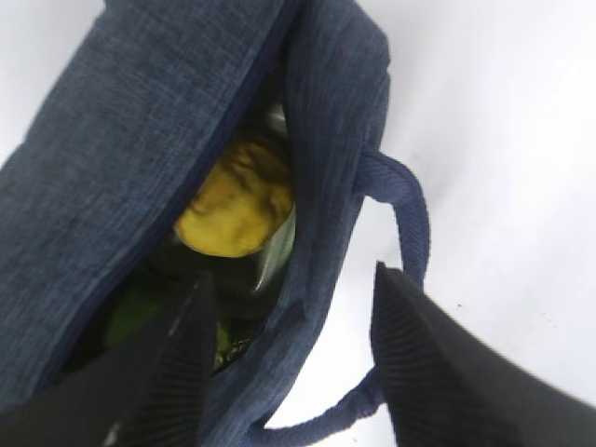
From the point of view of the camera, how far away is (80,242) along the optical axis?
0.481 feet

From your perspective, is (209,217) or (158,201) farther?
(209,217)

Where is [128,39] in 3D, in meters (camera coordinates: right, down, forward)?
(-0.051, -0.049, 0.135)

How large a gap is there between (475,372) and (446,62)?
0.304 m

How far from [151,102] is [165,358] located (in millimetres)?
86

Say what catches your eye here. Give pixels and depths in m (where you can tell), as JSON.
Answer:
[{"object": "pear", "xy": [237, 209], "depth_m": 0.212}, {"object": "loop handle", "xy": [400, 224]}]

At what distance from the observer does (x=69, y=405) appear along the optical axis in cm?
6.4

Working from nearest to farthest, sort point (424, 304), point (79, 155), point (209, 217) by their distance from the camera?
point (424, 304)
point (79, 155)
point (209, 217)

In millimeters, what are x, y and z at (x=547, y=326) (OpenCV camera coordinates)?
(185, 90, 345)

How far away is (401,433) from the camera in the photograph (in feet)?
0.324

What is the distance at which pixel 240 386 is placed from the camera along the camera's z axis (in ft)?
0.540

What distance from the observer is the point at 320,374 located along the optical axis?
34.1cm

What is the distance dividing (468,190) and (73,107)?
0.281 metres

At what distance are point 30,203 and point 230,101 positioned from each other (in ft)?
0.223

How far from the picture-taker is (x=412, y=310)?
94 mm

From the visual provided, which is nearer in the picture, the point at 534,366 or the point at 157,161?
the point at 157,161

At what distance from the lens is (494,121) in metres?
0.339

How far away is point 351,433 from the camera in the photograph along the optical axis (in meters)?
0.343
